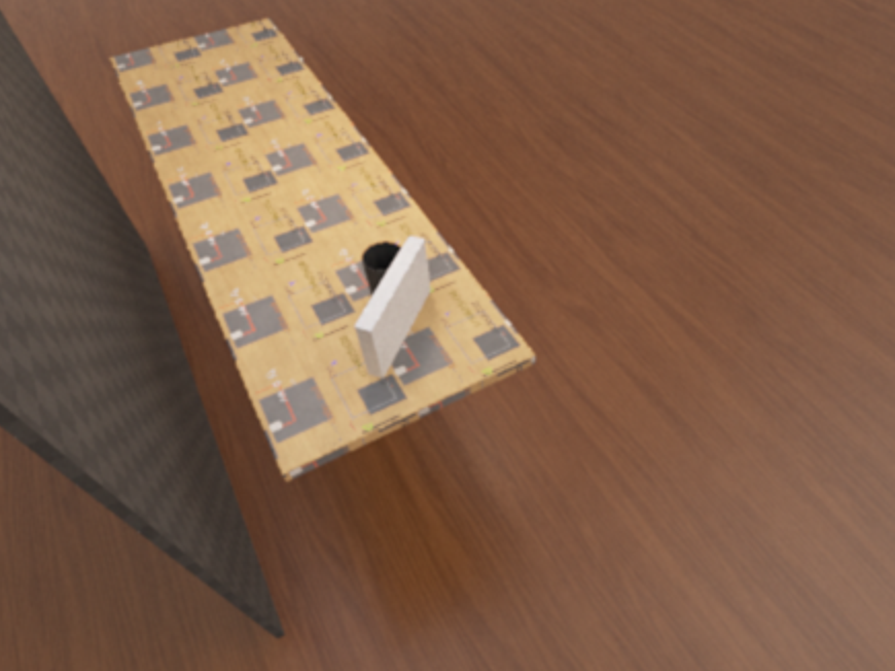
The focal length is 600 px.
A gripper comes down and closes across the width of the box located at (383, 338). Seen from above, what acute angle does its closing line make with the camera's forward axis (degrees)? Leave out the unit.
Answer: 69
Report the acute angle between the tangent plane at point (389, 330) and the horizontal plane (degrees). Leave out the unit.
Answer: 90
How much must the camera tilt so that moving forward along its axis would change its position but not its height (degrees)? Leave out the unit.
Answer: 50
